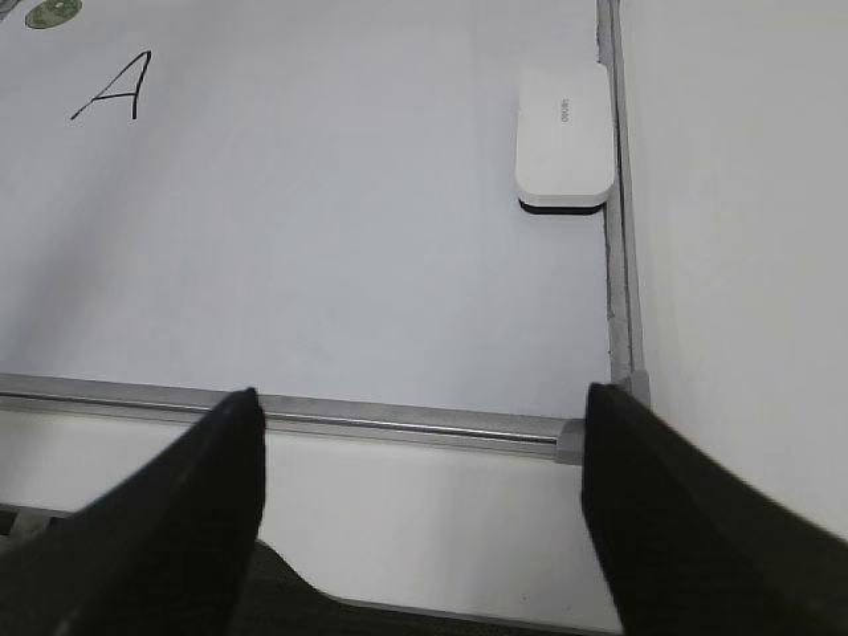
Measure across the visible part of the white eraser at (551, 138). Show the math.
True span ≈ 6.3 cm
Edge pixels: (517, 138), (612, 138)
Apparent span = 612 - 517 = 95 px
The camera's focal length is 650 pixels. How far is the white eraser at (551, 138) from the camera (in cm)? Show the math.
Depth = focal length × true span / apparent span = 650 × 6.3 / 95 = 43.1 cm
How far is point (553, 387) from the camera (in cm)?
35.5
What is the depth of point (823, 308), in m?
0.370
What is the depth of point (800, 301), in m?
0.374
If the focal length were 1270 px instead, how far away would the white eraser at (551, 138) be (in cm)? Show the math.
Depth = focal length × true span / apparent span = 1270 × 6.3 / 95 = 84.2 cm
